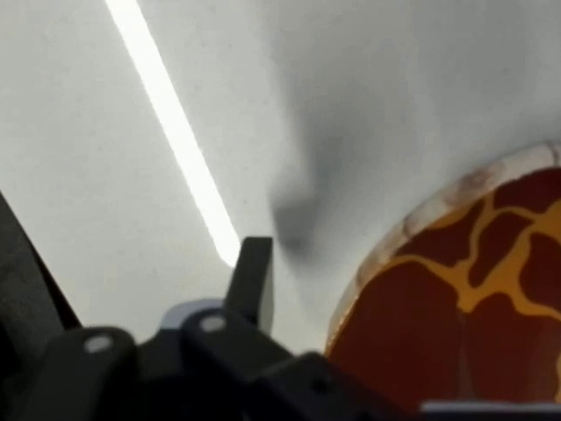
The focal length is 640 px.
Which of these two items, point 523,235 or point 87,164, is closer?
point 523,235

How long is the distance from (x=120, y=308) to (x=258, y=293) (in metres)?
0.075

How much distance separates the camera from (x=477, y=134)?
13.8 cm

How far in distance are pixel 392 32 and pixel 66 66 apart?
75mm

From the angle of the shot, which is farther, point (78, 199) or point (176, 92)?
point (78, 199)

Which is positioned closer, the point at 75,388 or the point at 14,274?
the point at 75,388

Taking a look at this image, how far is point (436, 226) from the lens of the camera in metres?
0.140

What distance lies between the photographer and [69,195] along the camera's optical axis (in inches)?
6.74

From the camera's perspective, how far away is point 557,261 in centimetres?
13.8

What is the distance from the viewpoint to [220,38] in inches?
5.43

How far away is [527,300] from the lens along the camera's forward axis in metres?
0.145

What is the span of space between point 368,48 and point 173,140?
0.170 feet

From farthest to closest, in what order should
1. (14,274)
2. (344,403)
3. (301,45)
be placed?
(14,274)
(301,45)
(344,403)

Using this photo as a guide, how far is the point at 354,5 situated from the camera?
5.04 inches

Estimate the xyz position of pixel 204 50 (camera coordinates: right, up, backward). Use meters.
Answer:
(-0.016, 0.035, -0.140)

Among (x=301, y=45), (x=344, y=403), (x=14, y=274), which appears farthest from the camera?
(x=14, y=274)

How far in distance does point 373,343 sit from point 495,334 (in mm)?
29

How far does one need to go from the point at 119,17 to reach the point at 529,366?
125mm

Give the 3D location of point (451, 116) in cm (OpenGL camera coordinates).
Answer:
(3.7, 2.0, -13.7)

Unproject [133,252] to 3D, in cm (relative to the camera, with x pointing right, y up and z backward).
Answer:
(-3.9, -1.1, -17.8)

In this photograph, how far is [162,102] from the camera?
149 mm

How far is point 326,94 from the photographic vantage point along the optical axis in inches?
5.52

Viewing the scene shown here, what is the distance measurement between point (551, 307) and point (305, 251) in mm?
61
